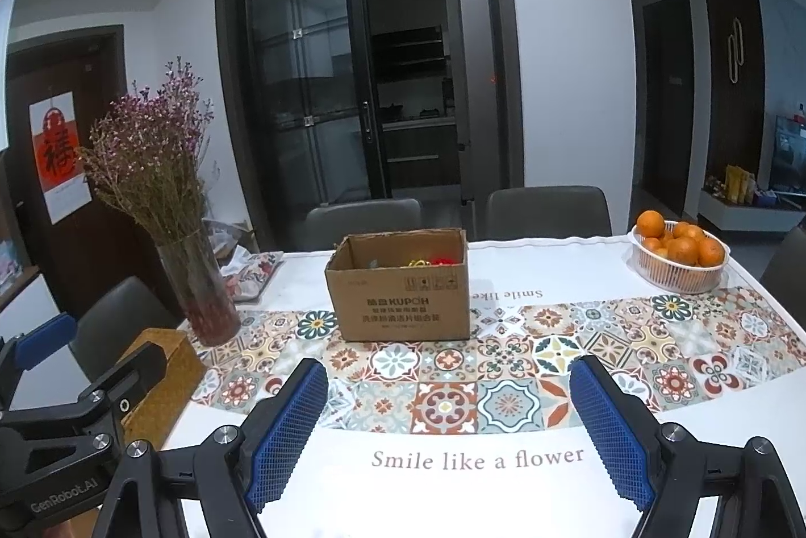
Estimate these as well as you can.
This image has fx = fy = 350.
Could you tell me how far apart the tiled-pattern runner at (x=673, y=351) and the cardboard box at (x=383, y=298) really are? 50.9 centimeters.
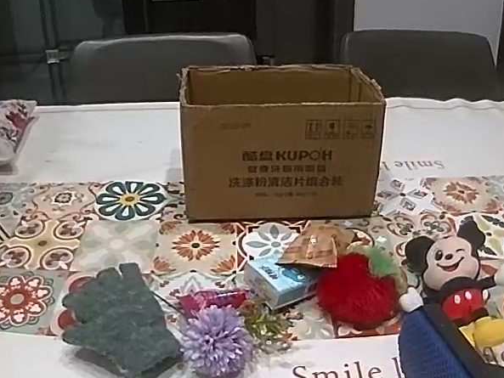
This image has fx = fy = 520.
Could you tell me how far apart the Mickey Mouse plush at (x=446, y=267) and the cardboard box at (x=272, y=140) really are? 23.2 centimeters.
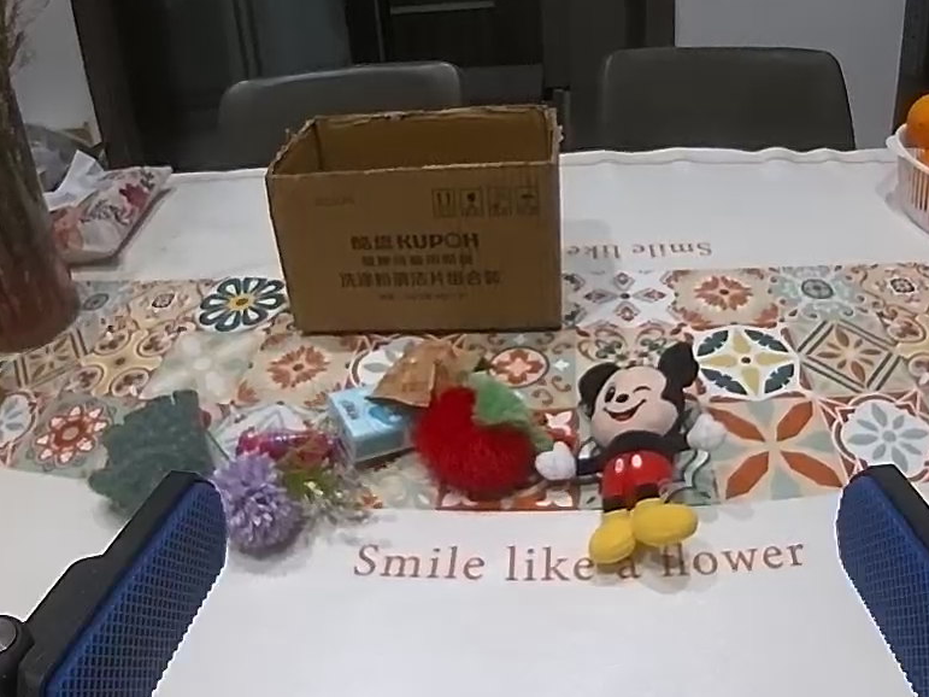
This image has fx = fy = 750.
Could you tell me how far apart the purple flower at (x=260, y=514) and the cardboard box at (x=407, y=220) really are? 25.3 centimeters.
